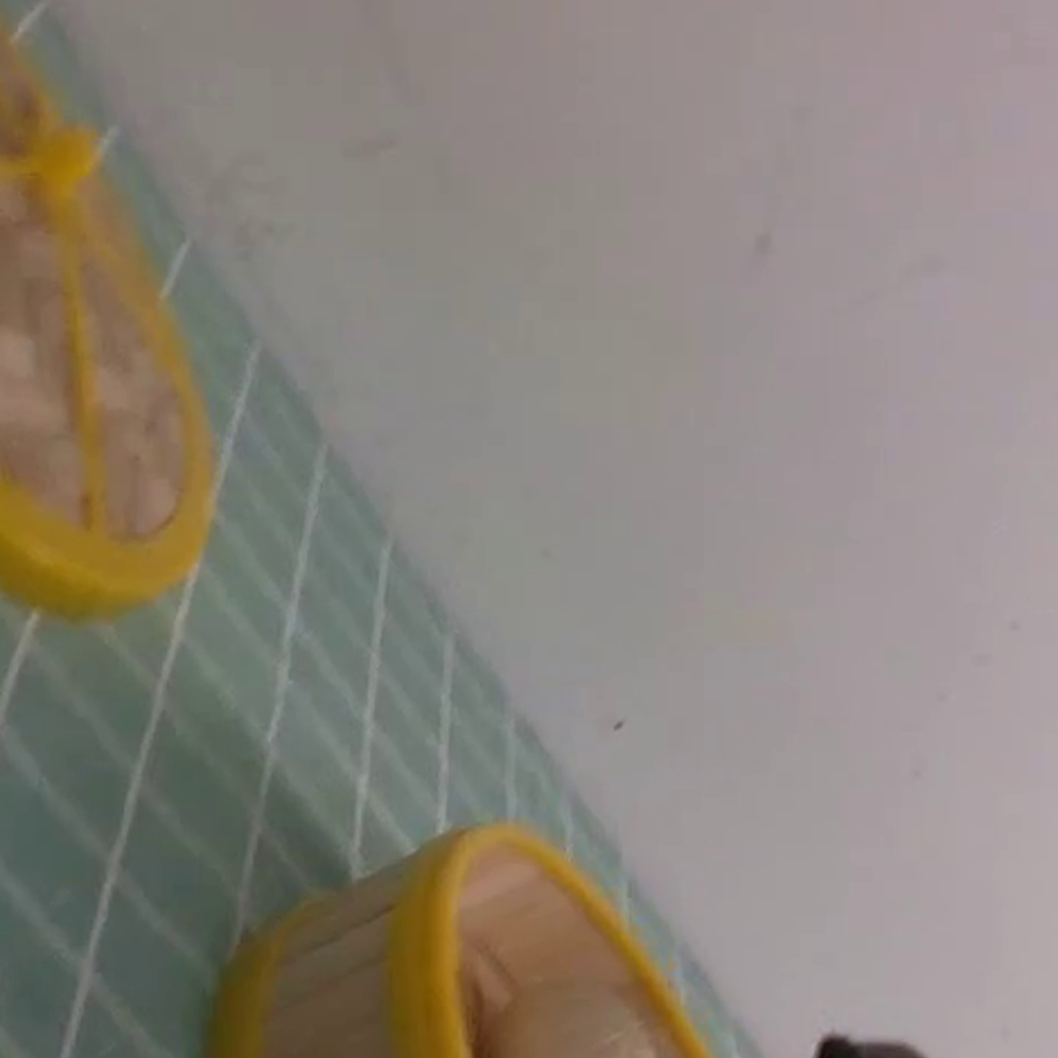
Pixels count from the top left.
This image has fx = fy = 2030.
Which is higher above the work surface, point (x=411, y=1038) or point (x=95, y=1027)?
point (x=411, y=1038)
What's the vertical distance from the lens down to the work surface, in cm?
23.2
